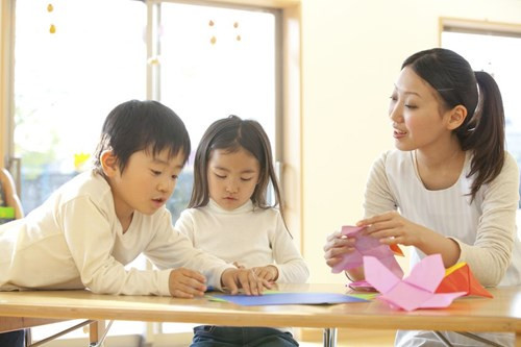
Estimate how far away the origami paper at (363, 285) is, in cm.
194.0
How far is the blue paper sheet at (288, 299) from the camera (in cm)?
175.1
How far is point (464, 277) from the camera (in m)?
1.762
